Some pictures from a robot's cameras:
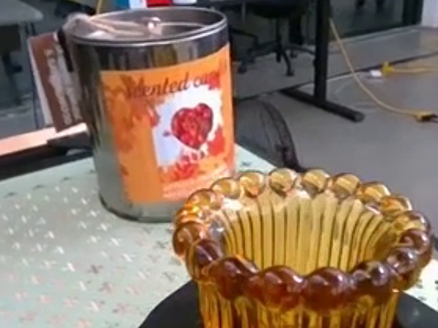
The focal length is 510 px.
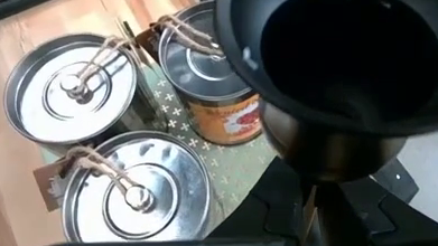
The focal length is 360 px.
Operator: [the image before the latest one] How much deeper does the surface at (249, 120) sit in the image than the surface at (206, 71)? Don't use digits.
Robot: One hundred forty-seven centimetres.
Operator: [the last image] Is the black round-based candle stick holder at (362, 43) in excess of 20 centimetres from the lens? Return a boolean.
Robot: False
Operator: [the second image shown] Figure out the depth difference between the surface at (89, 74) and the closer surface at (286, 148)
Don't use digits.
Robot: Sixteen centimetres.
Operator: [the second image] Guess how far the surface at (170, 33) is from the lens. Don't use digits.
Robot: Twenty-four centimetres.
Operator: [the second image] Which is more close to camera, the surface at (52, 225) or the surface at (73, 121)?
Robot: The surface at (73, 121).
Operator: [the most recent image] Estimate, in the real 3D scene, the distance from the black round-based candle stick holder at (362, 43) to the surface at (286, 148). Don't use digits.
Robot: Three centimetres.
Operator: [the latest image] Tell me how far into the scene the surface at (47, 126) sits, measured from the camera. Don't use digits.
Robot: Twenty-three centimetres.
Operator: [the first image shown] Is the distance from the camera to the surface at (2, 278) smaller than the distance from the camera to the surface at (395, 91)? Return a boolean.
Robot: True
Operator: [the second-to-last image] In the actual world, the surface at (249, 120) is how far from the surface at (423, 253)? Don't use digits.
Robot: One hundred sixty-five centimetres.
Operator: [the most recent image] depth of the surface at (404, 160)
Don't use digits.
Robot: One hundred twenty-one centimetres.
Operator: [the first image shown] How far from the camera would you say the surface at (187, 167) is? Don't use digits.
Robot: Twenty-five centimetres.
